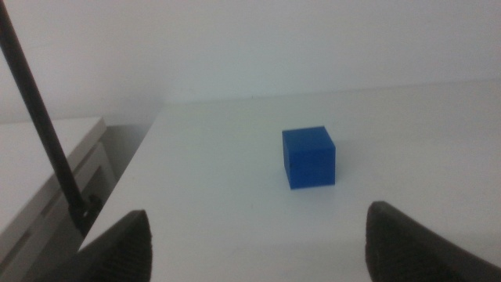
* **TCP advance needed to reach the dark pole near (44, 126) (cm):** 32.6
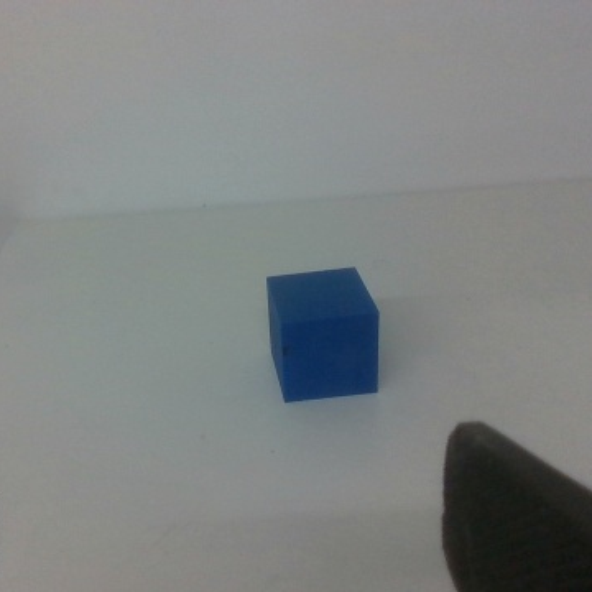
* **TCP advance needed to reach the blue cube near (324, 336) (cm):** 24.3
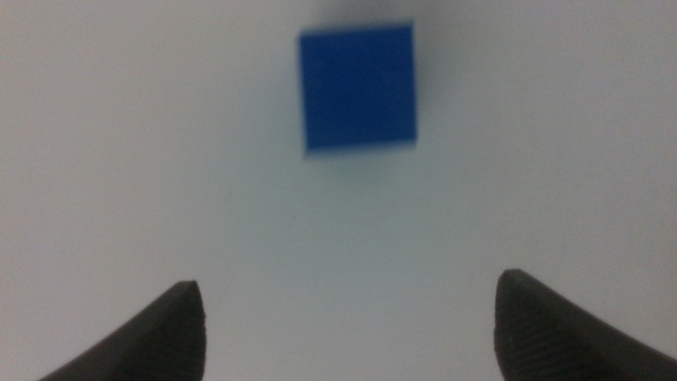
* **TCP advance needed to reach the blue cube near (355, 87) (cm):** 10.0
